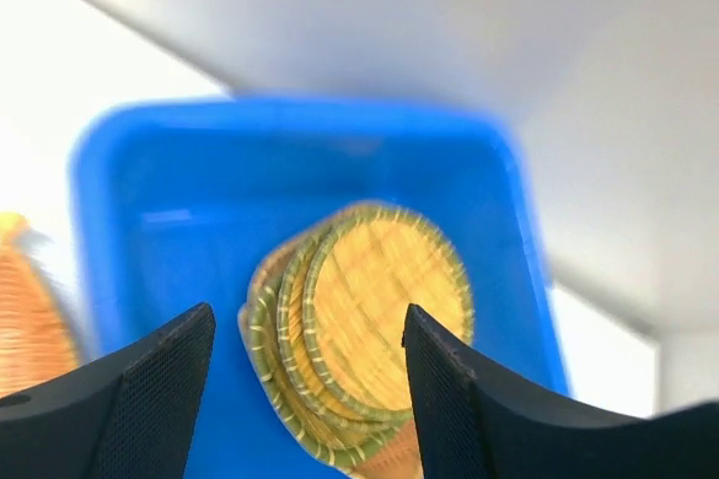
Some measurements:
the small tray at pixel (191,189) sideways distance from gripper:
10.4 centimetres to the left
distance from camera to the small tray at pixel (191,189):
38.8 centimetres
